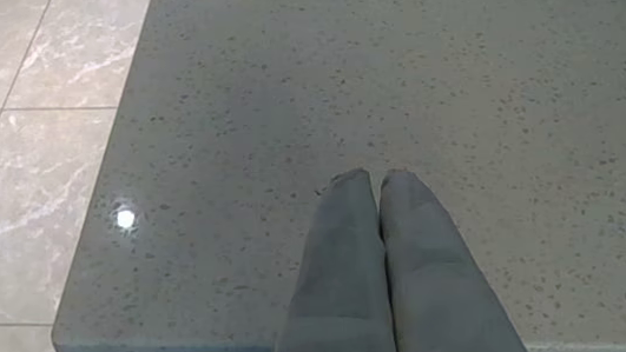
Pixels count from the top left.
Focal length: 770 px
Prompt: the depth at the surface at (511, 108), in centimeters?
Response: 43.9cm

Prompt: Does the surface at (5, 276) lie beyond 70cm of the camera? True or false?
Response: True

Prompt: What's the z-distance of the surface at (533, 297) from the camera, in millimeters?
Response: 345mm

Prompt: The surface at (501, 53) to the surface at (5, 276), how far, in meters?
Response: 1.209m

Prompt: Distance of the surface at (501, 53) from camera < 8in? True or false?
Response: False

